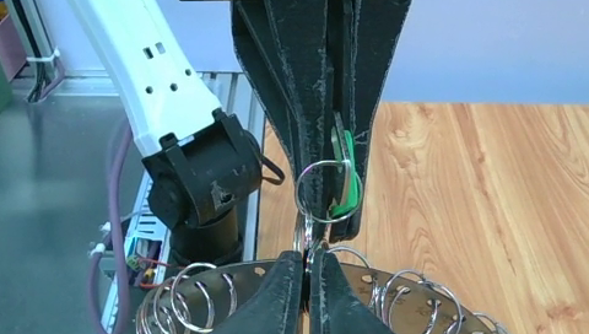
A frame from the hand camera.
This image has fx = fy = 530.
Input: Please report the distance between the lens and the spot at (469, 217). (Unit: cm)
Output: The depth is 55.2 cm.
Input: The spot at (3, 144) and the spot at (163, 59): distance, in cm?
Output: About 34.2 cm.
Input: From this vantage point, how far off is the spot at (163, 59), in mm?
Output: Approximately 400 mm.
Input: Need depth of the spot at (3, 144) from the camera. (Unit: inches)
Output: It's roughly 24.8 in from the lens.
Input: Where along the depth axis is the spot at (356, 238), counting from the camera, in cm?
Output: It's roughly 53.2 cm from the lens.
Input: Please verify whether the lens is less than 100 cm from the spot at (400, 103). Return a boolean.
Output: True
